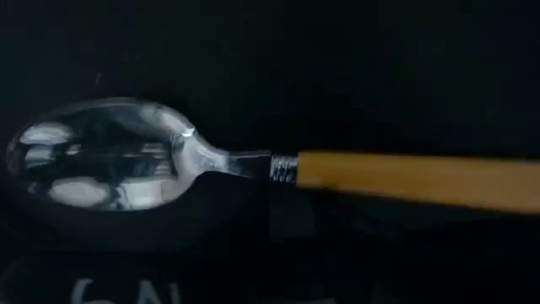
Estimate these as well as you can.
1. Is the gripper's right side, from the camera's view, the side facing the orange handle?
yes
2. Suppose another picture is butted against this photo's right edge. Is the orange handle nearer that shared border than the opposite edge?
yes
